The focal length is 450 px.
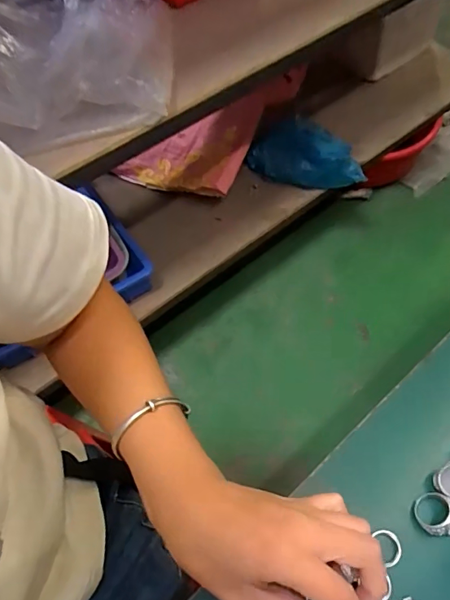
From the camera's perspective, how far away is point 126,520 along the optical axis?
41.5 centimetres

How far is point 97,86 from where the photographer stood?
71.3cm

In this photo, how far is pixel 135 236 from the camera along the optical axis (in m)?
1.082

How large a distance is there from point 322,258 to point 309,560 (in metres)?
1.059

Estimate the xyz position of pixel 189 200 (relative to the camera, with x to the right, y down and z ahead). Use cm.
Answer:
(-8.0, -24.0, 115.3)

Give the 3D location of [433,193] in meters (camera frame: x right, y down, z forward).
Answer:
(0.620, -0.311, 1.302)

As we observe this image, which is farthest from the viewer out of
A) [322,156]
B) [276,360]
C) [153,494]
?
[276,360]

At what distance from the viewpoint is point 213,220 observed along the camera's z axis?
44.00 inches

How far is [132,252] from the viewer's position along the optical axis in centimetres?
98.0

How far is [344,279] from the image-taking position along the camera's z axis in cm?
119.1

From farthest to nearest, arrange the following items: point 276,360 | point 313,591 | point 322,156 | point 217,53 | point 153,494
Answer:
point 276,360 → point 322,156 → point 217,53 → point 153,494 → point 313,591

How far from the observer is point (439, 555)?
259 millimetres

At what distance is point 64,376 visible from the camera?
1.148ft

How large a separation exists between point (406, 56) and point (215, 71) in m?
0.780

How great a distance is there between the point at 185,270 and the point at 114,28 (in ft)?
1.459

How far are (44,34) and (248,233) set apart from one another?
0.519 m

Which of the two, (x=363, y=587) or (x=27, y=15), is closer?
(x=363, y=587)

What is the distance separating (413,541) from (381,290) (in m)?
0.974

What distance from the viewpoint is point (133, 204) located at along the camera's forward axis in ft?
3.879

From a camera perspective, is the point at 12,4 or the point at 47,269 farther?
the point at 12,4

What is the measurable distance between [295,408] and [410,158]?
794 millimetres

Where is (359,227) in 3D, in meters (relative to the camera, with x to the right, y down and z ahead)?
(0.391, -0.205, 1.274)

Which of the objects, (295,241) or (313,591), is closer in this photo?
(313,591)
